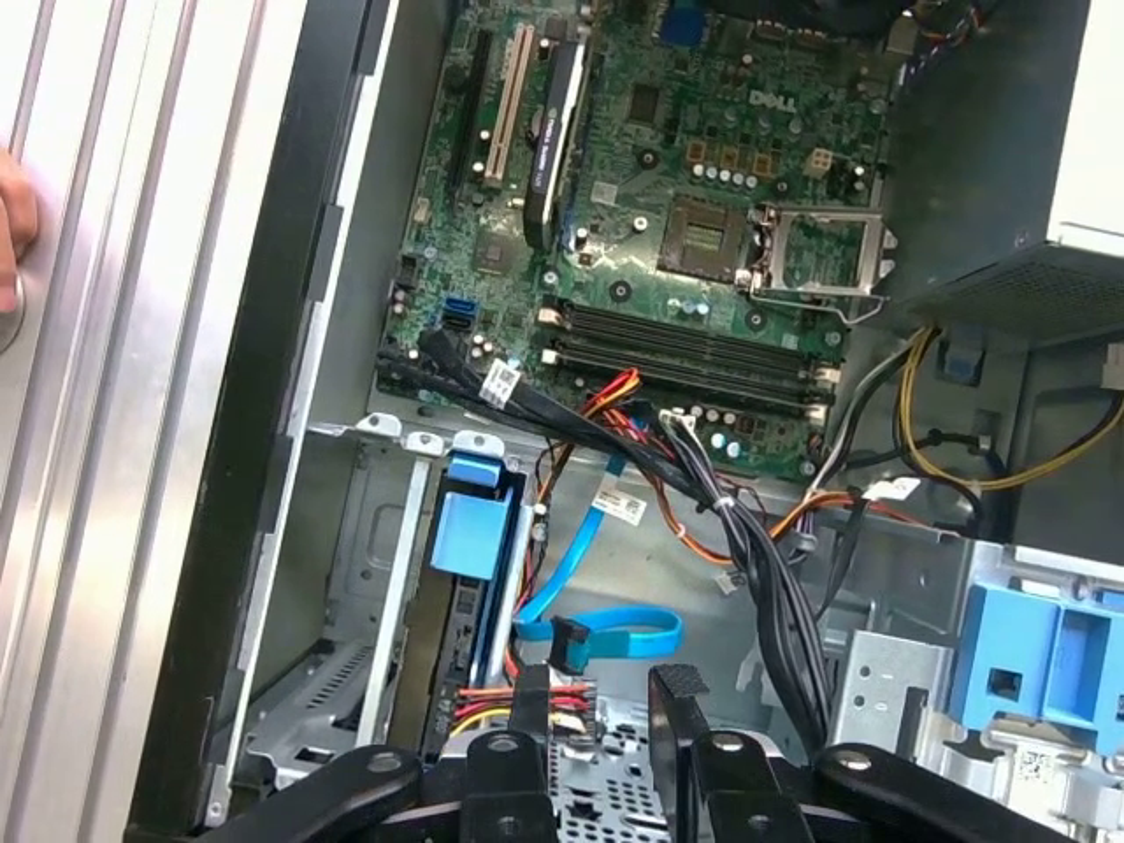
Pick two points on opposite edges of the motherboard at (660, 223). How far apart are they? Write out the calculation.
Physical span: about 24.6 cm
Endpoints: (421, 165), (875, 277)
Span in the image = sqrt((875 - 421)^2 + (277 - 165)^2) = 468 px
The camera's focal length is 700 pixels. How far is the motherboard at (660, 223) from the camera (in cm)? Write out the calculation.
Distance from the camera = focal length * physical span / span in the image = 700 * 24.6 / 468 = 36.8 cm
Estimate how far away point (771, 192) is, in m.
0.38
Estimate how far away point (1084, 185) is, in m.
0.24
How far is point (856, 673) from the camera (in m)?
0.23
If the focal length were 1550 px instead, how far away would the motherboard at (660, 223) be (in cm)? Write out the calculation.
Distance from the camera = focal length * physical span / span in the image = 1550 * 24.6 / 468 = 81.5 cm
